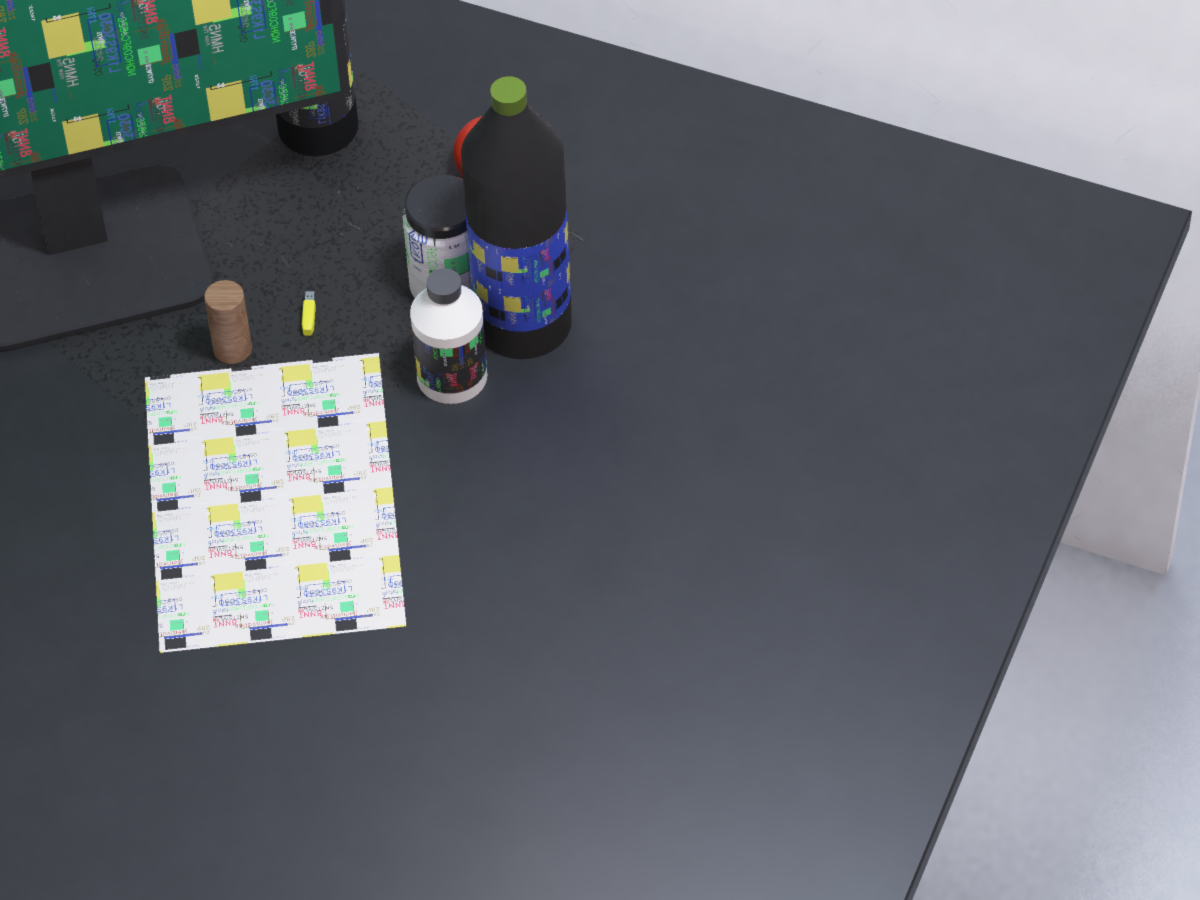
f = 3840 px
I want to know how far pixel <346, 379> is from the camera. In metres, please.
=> 3.43 m
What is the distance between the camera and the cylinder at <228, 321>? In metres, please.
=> 3.39 m
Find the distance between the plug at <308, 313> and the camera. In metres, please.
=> 3.46 m
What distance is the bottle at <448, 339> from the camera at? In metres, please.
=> 3.34 m
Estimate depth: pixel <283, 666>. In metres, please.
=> 3.25 m
